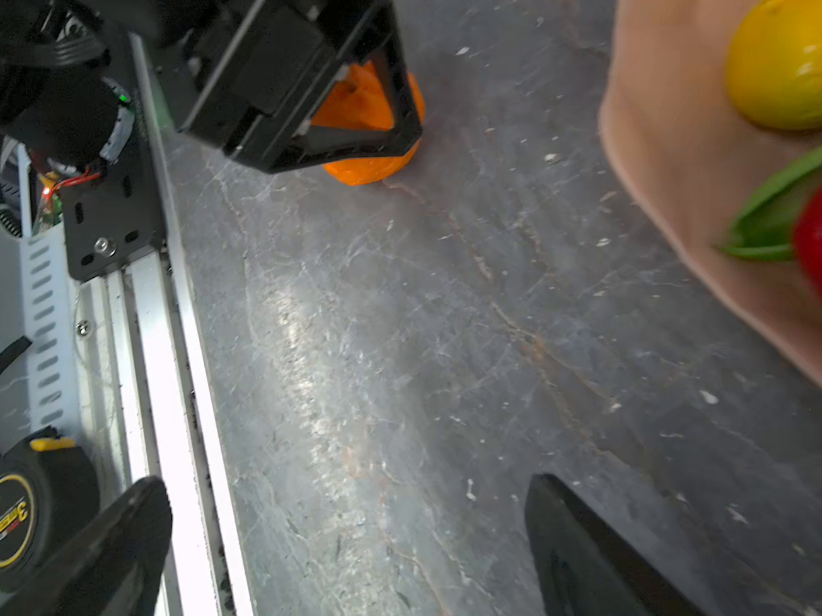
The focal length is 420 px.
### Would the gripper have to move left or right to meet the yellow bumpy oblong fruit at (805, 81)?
Right, I think.

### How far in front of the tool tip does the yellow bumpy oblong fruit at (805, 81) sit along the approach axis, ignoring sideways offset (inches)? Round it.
The yellow bumpy oblong fruit at (805, 81): 4 in.

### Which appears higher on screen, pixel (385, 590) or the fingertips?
In the photo, the fingertips appear higher than pixel (385, 590).

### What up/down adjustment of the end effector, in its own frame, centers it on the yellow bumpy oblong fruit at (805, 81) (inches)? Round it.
Estimate: 3 in up.

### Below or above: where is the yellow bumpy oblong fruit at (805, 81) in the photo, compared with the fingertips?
In the photo, the yellow bumpy oblong fruit at (805, 81) is above the fingertips.

